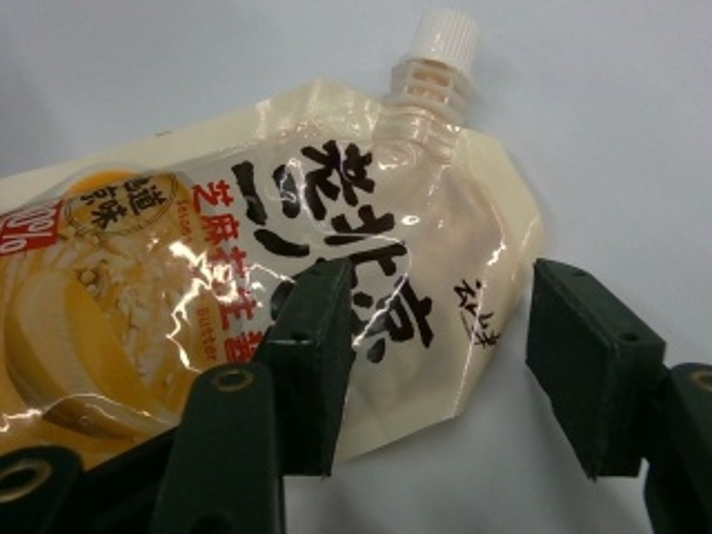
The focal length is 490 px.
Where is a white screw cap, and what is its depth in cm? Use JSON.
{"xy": [443, 45], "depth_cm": 12.0}
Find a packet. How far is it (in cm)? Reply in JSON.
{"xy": [116, 261], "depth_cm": 10.3}
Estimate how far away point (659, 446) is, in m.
0.07
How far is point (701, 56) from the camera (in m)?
0.14
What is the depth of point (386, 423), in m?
0.10
